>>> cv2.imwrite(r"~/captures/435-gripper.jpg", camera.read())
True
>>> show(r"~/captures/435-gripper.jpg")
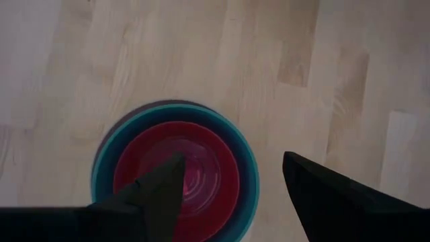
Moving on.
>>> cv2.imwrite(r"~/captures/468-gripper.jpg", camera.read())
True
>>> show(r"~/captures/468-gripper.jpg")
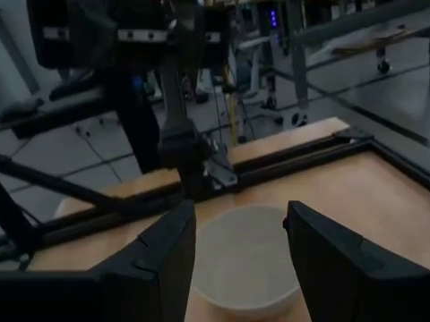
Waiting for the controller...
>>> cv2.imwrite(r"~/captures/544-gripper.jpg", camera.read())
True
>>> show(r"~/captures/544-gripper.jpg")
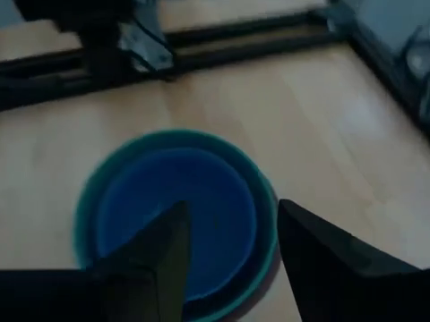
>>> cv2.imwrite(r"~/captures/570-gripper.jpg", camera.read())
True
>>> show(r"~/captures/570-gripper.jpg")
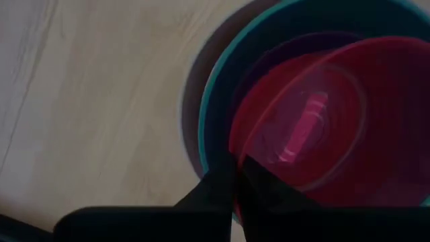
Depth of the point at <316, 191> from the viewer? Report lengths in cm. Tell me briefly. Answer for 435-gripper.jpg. Somewhere near 7.7 cm.
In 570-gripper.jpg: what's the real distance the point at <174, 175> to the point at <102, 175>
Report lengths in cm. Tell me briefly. About 7.4 cm apart.
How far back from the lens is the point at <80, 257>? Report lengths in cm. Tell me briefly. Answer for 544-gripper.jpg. 19.4 cm from the camera.
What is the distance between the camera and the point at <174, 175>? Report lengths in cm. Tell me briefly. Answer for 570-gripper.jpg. The point at <174, 175> sits about 22.2 cm away.
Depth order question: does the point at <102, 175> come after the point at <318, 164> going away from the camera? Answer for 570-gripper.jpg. Yes
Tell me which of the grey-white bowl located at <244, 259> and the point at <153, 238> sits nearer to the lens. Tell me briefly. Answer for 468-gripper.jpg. The point at <153, 238> is nearer.
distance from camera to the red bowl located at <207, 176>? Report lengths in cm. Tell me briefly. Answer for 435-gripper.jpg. 24.7 cm from the camera.
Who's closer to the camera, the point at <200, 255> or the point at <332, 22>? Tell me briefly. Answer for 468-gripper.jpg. The point at <200, 255> is closest.
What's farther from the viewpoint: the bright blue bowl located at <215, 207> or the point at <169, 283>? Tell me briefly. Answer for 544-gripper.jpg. That would be the bright blue bowl located at <215, 207>.
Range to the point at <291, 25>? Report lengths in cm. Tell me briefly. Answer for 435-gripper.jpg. The camera is 30.8 cm from the point at <291, 25>.
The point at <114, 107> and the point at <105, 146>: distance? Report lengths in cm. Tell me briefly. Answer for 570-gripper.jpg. Close to 4.1 cm.
